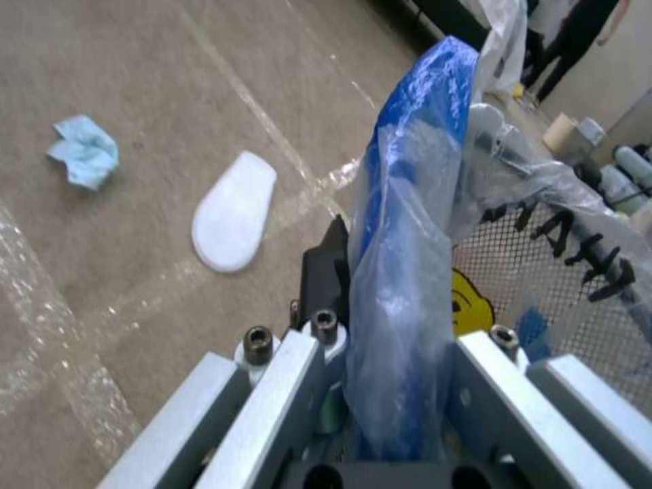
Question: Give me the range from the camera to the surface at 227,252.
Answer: 54 centimetres

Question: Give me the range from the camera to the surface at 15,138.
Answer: 46 centimetres

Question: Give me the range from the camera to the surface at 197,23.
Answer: 89 centimetres

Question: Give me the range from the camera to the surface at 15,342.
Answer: 35 centimetres

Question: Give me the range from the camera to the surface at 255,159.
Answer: 70 centimetres

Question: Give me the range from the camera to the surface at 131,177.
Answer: 53 centimetres

